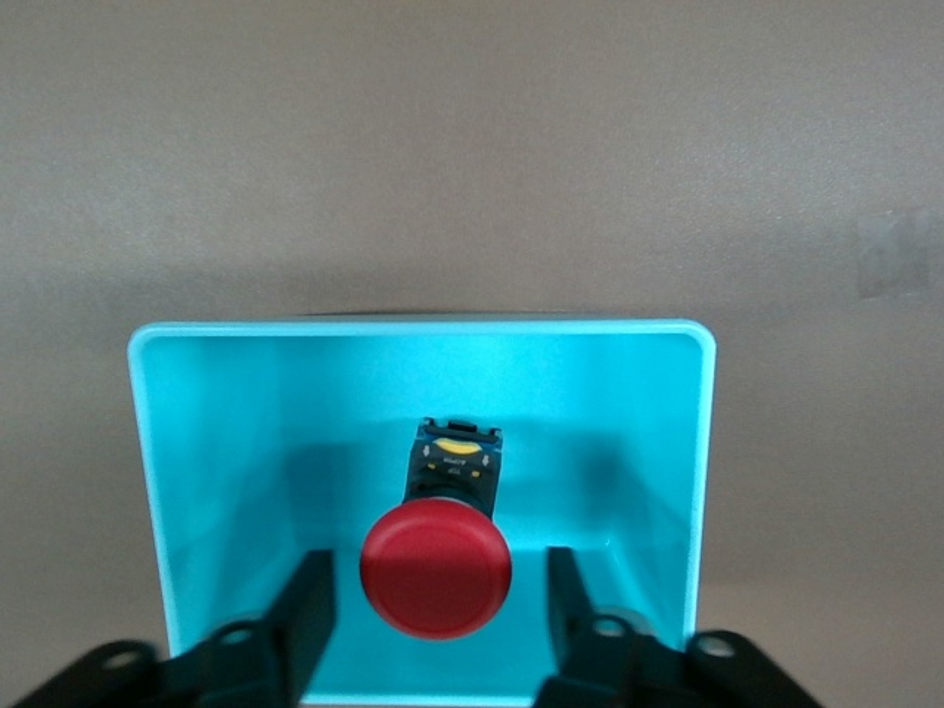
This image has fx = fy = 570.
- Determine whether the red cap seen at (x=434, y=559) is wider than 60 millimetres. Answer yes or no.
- No
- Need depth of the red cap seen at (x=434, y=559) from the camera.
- 140 millimetres
